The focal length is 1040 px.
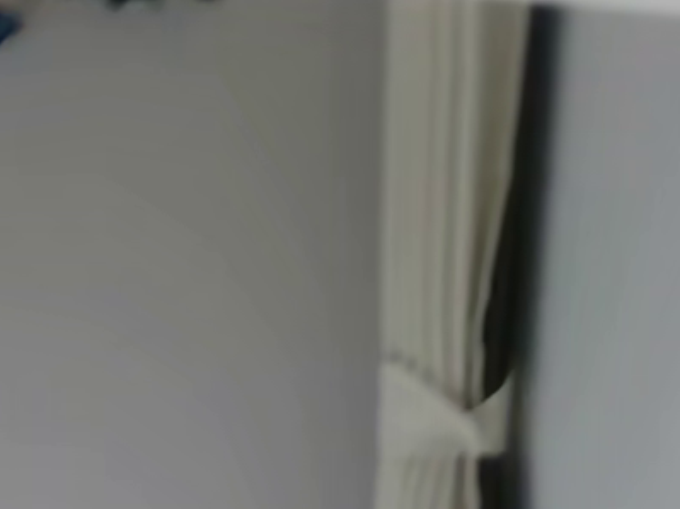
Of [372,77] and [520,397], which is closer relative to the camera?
[520,397]

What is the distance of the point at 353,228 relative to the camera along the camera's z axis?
138.7 cm

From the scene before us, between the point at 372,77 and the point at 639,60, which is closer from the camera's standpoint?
the point at 639,60

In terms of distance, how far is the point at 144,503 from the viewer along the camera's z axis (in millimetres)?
1383

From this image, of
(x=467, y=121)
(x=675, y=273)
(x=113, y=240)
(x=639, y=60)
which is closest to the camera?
(x=675, y=273)

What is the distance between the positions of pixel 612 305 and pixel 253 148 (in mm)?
637

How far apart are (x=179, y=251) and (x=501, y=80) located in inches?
19.42

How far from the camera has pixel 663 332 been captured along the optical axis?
2.540 ft

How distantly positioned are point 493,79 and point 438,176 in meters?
0.124

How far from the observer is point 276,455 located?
54.60 inches

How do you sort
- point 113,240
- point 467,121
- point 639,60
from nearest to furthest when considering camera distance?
1. point 639,60
2. point 467,121
3. point 113,240

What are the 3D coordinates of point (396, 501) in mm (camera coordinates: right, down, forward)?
(65, 288, 1206)

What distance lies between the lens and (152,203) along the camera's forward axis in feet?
4.538

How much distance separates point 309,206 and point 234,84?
186 mm

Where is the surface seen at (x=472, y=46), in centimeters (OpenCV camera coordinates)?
(14.3, -22.5, 112.5)

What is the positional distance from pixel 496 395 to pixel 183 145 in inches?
20.96

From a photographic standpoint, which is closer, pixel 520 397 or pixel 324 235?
pixel 520 397

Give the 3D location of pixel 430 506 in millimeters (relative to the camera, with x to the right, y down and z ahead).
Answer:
(102, 285, 1168)

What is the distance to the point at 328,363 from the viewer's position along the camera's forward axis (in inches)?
54.61

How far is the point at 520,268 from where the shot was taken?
1.165 m

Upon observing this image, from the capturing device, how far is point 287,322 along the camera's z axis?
1386 mm

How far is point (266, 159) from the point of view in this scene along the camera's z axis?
138.5 centimetres

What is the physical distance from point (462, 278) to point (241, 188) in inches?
14.74
